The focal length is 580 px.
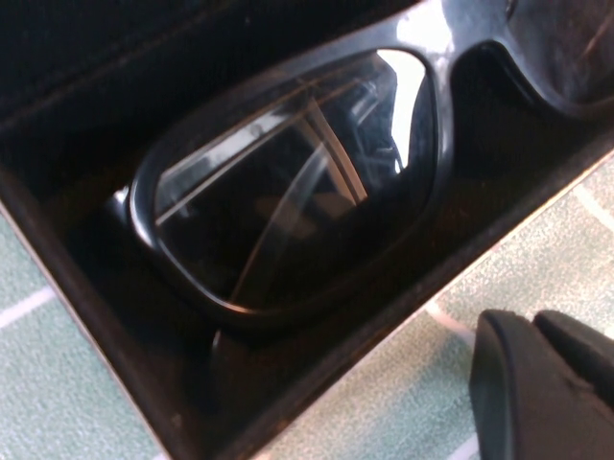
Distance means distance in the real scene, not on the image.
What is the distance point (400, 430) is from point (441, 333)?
0.073ft

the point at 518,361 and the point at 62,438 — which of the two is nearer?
the point at 518,361

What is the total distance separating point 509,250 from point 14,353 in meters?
0.106

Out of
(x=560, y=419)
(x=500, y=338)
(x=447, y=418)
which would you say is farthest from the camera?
(x=447, y=418)

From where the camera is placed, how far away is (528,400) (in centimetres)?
7.8

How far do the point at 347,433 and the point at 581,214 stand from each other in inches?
2.93

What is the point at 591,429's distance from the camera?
0.070 meters

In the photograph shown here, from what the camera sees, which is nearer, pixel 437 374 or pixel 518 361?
pixel 518 361

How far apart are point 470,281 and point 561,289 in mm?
21

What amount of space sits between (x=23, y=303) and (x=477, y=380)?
0.292ft

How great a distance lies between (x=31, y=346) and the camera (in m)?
0.114

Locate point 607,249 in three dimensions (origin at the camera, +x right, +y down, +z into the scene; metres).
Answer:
(0.070, 0.003, 0.135)

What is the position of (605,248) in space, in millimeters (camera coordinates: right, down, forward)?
(70, 2, 135)

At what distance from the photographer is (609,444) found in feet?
0.219

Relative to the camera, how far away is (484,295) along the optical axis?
12.9cm

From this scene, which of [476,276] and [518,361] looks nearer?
[518,361]

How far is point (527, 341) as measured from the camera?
97 millimetres

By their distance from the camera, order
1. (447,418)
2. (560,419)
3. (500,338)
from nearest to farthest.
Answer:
(560,419) → (500,338) → (447,418)

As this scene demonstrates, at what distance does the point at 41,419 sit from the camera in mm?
111

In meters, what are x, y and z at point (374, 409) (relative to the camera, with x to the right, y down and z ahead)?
(0.015, 0.035, 0.120)

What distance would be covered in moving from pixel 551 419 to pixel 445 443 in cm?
5.1

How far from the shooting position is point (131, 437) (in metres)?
0.112

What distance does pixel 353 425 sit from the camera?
11.8cm
